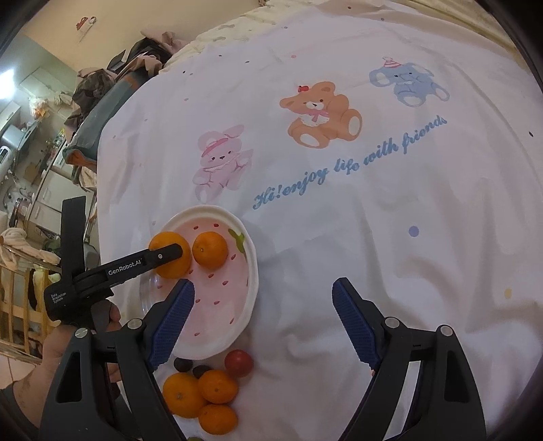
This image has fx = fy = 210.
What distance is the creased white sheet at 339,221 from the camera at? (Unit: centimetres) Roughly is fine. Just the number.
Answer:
20
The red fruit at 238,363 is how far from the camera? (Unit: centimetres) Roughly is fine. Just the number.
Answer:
18
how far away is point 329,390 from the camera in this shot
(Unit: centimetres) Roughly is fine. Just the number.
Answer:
14
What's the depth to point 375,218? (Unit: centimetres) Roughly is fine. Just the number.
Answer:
18
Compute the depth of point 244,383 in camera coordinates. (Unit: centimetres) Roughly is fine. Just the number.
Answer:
18
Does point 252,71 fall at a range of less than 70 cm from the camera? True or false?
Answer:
True
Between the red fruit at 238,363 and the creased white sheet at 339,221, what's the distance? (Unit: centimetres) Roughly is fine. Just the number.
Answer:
18
